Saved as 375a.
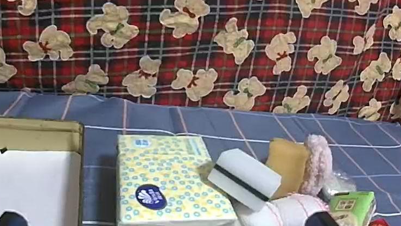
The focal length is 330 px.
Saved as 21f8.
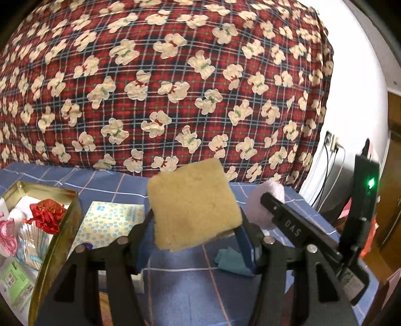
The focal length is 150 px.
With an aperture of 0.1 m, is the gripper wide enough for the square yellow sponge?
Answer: yes
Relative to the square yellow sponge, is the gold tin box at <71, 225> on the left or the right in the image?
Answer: left
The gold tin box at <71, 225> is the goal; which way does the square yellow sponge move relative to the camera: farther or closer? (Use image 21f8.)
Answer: farther
